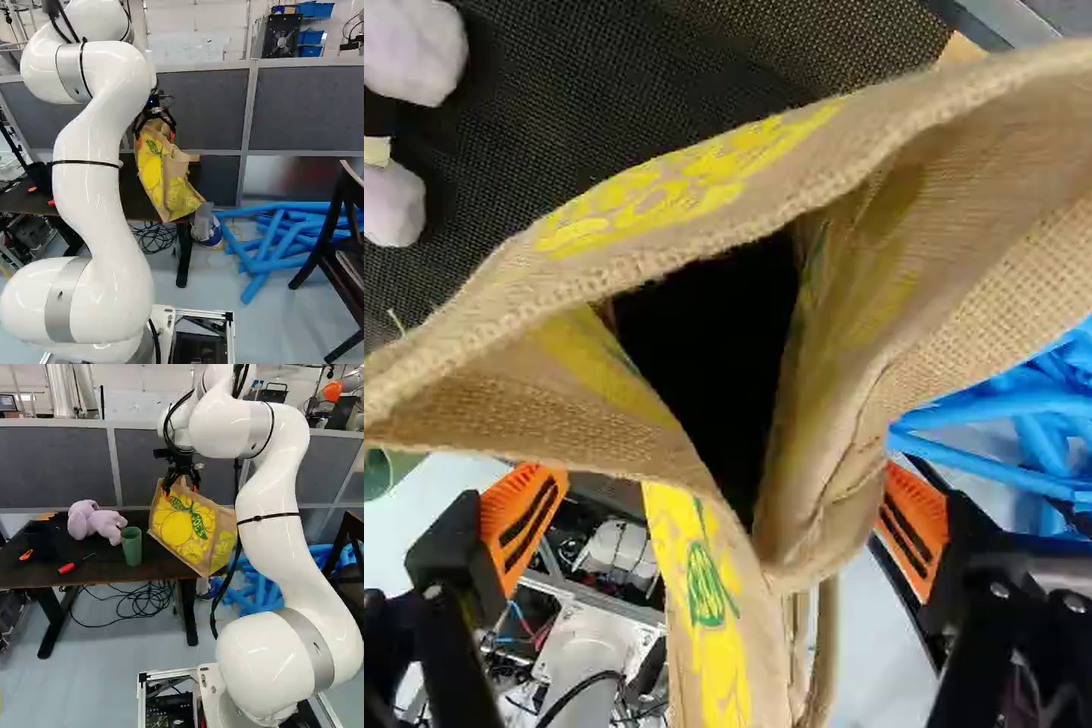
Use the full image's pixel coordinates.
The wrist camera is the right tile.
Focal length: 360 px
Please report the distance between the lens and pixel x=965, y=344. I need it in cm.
9.8 cm
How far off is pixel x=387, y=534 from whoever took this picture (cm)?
125.1 cm
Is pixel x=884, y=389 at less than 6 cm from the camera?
no
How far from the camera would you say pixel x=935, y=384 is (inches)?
4.2 in
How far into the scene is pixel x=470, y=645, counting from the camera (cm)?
8.3 cm
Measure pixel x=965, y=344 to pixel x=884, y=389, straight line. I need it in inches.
0.9 in
